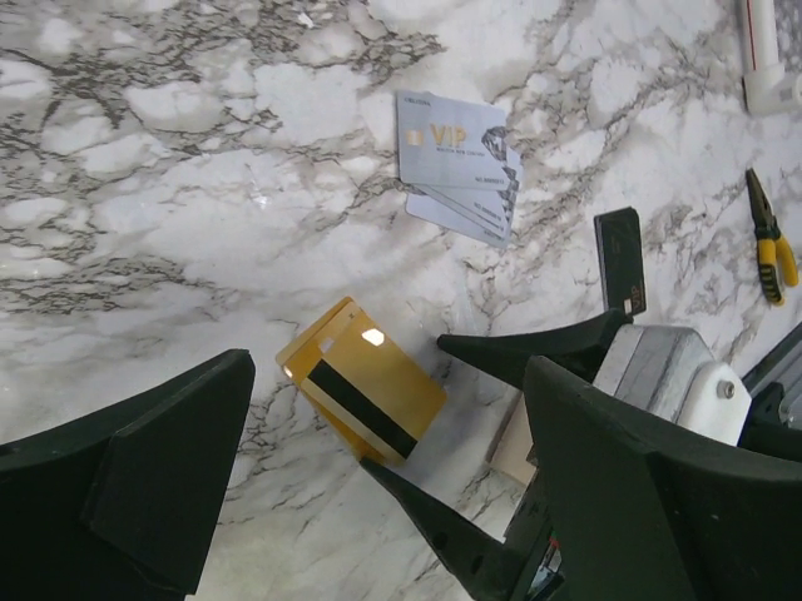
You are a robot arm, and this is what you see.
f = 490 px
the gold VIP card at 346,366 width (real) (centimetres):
5.8
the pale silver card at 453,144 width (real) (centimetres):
5.4
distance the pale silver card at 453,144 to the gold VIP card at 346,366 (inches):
6.0
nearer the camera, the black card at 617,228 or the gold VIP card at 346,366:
gold VIP card
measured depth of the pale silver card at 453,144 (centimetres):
30.8
